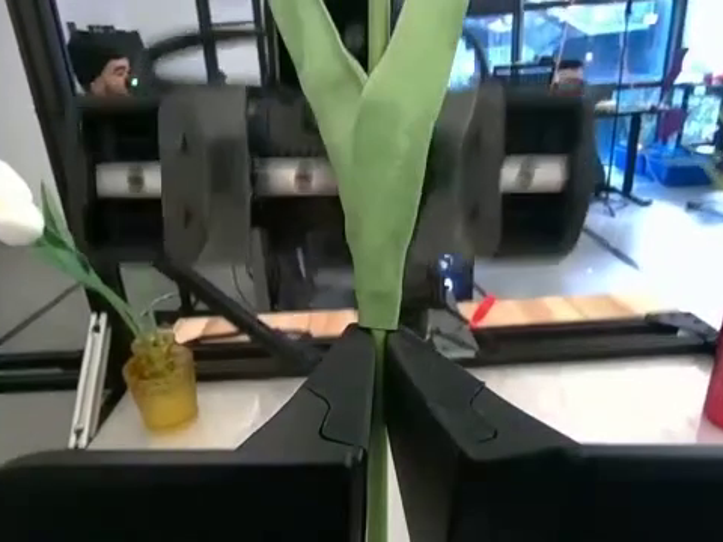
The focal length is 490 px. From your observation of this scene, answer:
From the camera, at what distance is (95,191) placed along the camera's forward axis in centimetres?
16.0

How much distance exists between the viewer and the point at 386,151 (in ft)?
0.34

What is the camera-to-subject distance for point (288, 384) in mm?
608

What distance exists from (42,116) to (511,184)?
1.642 feet

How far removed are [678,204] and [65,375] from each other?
4704 mm

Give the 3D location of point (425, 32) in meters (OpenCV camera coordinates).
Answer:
(0.013, -0.050, 0.103)

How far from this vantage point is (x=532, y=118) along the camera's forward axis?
158mm

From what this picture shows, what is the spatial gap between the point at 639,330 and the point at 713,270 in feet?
9.11

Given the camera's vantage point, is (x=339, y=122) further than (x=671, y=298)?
No

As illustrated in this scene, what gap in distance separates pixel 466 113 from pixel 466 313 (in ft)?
2.04

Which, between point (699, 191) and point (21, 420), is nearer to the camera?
point (21, 420)

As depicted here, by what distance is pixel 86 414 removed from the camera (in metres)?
0.53

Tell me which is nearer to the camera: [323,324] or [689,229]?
[323,324]

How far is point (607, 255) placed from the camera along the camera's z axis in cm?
318.8

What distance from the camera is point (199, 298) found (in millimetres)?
570

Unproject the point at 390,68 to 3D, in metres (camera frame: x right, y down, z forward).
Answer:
(0.006, -0.043, 0.103)

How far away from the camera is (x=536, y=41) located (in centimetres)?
397.5
